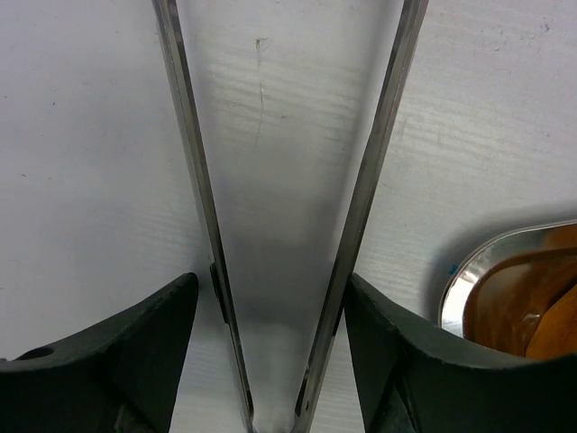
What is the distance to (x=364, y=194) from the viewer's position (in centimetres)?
14.0

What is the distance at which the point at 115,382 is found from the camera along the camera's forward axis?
0.07 m

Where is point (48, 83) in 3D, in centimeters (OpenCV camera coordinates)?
(-9.3, -5.1, 13.1)

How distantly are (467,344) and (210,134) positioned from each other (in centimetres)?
10.9

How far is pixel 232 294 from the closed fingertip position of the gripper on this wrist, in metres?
0.02

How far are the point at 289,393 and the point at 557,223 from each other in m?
0.13

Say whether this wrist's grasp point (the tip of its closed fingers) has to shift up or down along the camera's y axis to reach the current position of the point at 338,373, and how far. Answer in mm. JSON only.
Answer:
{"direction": "down", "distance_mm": 45}

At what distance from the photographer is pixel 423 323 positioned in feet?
0.30

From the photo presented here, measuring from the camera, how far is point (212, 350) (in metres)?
0.16

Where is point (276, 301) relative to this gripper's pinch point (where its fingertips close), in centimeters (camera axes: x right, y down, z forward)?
(0.0, 1.1, 0.3)

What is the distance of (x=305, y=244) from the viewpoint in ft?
0.48

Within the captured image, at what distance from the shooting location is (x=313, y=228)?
0.471 feet

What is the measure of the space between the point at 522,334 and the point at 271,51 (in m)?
0.15

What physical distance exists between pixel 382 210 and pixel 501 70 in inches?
2.67

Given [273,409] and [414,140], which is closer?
[414,140]

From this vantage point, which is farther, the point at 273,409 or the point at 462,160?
the point at 273,409

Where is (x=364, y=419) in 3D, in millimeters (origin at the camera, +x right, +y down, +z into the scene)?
(23, 64, 112)

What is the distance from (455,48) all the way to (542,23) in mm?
32

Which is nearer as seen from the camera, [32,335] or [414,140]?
[414,140]

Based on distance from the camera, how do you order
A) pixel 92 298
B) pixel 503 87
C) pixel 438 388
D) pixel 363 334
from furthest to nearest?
pixel 92 298 → pixel 503 87 → pixel 363 334 → pixel 438 388

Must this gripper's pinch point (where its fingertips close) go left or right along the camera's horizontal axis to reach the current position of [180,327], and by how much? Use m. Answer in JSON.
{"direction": "left", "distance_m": 0.029}

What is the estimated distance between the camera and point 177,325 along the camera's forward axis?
11.2 cm

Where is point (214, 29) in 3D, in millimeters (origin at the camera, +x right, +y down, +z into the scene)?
(-29, -69, 126)

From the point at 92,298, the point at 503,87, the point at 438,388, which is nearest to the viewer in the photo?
the point at 438,388

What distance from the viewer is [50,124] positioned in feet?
0.44

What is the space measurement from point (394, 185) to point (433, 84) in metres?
0.04

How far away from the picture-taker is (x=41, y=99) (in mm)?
132
